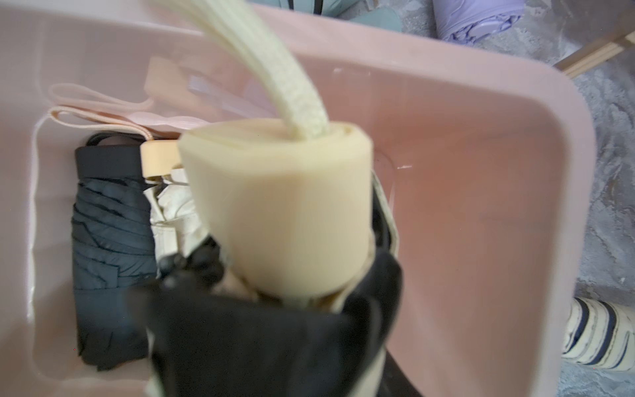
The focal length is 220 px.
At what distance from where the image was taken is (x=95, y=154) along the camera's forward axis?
146 millimetres

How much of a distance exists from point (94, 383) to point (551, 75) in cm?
31.1

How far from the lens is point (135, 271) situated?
156 millimetres

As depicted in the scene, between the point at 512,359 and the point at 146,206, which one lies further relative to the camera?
the point at 146,206

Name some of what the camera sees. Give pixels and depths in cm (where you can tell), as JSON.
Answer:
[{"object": "strap", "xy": [285, 69]}, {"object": "black umbrella", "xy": [109, 241], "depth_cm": 15.1}, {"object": "cream umbrella", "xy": [285, 205]}]

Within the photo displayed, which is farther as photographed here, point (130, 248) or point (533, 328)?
point (130, 248)

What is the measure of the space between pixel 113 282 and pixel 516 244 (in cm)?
23.7

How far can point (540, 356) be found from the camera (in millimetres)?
87

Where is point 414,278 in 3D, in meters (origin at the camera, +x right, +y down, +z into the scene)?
(0.081, 0.057, 0.163)

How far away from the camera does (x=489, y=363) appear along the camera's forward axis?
105 millimetres

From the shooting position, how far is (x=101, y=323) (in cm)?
15.6

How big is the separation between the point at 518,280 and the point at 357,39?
11.5 centimetres

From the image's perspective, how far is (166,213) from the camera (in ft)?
0.490

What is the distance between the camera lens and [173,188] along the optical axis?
148mm

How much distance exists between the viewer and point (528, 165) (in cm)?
9.8

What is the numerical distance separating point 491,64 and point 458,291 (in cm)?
10.7

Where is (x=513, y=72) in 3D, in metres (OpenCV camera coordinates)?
(0.078, -0.043, 0.083)

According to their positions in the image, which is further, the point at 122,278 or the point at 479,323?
the point at 122,278
